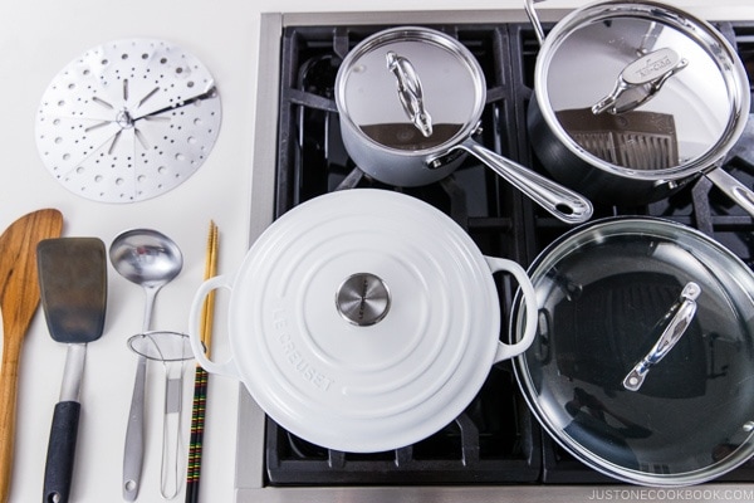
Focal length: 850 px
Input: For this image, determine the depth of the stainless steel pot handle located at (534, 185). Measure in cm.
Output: Approximately 84.1 cm
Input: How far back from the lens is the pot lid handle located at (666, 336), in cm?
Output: Approximately 84.4 cm
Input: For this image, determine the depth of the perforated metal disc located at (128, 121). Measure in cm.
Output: Approximately 105.0 cm
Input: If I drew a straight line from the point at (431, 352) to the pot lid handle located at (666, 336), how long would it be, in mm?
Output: Approximately 235 mm
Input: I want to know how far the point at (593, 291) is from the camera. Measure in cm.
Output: Approximately 91.4 cm
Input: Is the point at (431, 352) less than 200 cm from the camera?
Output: Yep
